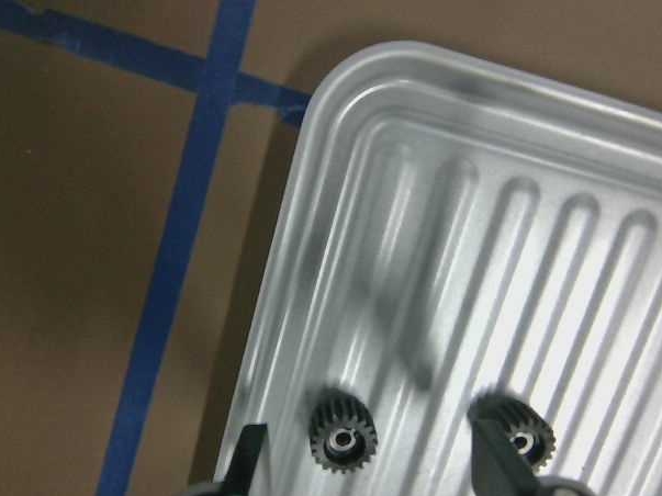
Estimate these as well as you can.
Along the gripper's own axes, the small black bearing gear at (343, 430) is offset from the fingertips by 0.8 cm to the left, 0.4 cm up and 0.3 cm forward.
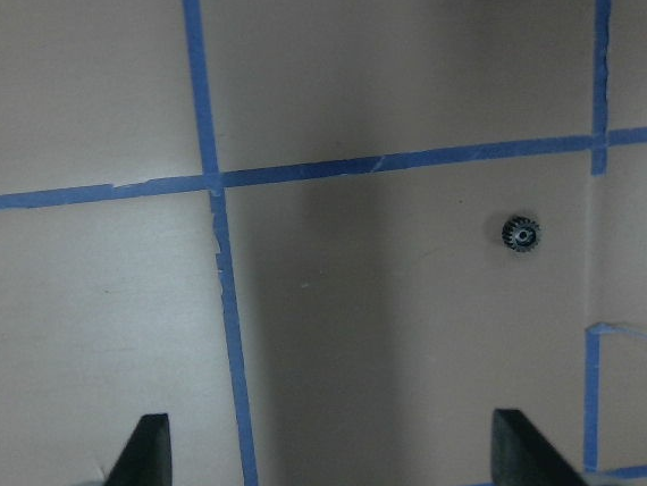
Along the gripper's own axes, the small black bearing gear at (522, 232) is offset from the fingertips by 13.6 cm to the right, 3.8 cm up and 18.1 cm forward.
